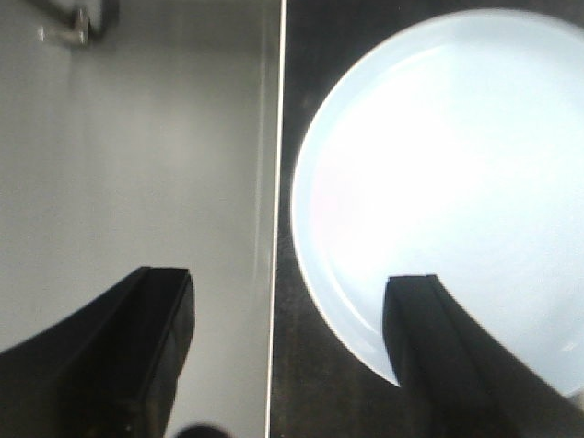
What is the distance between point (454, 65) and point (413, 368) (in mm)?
181

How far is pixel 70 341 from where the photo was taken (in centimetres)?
8.0

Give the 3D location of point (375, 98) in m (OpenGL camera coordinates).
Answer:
(0.042, 0.060, -0.227)

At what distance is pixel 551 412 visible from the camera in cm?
7.0

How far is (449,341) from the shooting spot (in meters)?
0.090

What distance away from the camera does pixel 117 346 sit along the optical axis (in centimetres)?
8.7

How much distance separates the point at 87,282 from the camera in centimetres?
110.8

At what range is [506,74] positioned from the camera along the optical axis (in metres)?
0.225

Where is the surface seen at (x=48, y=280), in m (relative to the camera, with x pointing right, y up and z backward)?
(-0.592, -0.148, -1.110)

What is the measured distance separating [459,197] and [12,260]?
117.5cm

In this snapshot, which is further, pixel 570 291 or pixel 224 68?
pixel 224 68

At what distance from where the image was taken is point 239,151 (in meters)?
1.058

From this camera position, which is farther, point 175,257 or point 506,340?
point 175,257

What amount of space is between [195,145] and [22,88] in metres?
0.454

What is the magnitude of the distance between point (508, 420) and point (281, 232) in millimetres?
176

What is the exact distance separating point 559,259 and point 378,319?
0.093m

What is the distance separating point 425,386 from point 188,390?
3.658 ft

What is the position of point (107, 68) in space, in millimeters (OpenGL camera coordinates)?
(-443, 361, -1074)

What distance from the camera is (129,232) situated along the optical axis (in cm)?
109.3

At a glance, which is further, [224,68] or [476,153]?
[224,68]

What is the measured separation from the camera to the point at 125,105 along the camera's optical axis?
1077 millimetres
